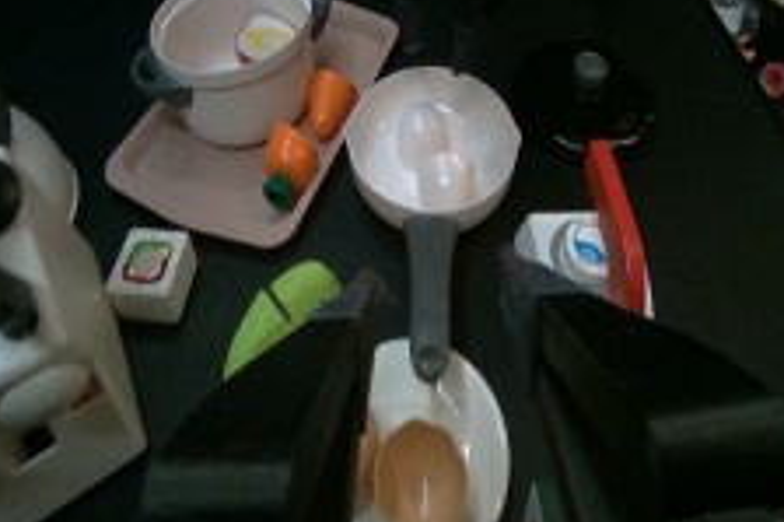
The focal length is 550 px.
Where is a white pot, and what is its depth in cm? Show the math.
Pixel: (166, 68)
Opposite edges: (155, 14), (305, 81)
Size in pixels = sqrt((305 - 155)**2 + (81 - 14)**2) = 164 px
Real size ~ 11.8 cm
Distance from the camera = focal length * real size / size in pixels = 550 * 11.8 / 164 = 39.6 cm
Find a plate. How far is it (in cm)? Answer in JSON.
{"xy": [463, 404], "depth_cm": 30.5}
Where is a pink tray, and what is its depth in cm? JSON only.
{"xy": [190, 183], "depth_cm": 40.0}
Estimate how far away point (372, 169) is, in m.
0.401
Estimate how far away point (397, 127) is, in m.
0.421
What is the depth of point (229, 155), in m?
0.416
